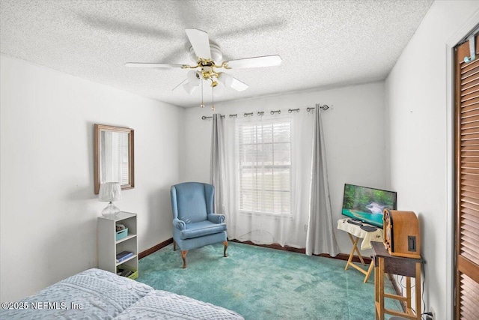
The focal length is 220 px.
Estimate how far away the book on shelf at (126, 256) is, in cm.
272.7
